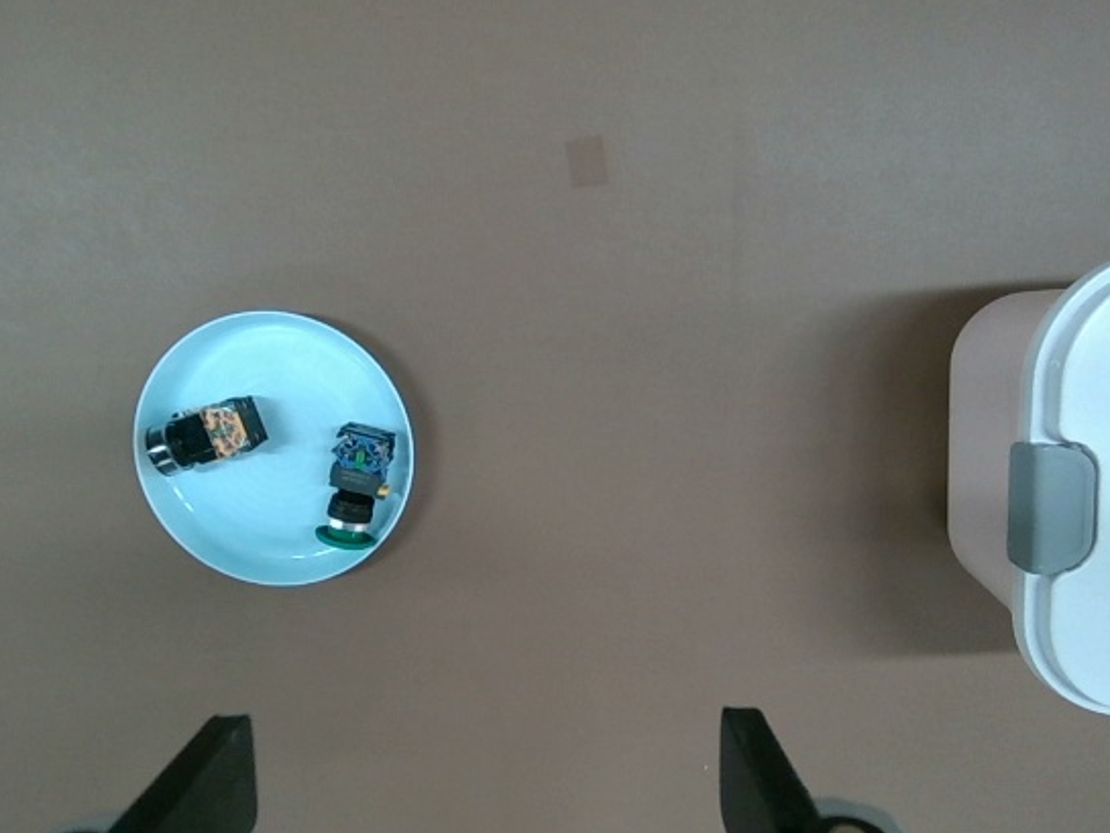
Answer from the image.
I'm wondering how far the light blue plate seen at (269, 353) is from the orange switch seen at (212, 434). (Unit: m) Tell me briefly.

Estimated: 0.064 m.

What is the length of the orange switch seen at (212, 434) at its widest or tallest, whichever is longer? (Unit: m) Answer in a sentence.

It measures roughly 0.072 m.

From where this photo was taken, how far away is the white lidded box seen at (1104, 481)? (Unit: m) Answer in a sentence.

The white lidded box seen at (1104, 481) sits about 0.374 m away.

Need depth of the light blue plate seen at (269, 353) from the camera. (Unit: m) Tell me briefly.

About 0.521 m.

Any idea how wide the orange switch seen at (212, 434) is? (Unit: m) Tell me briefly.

Close to 0.034 m.

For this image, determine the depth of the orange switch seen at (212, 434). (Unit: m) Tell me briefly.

0.504 m or so.

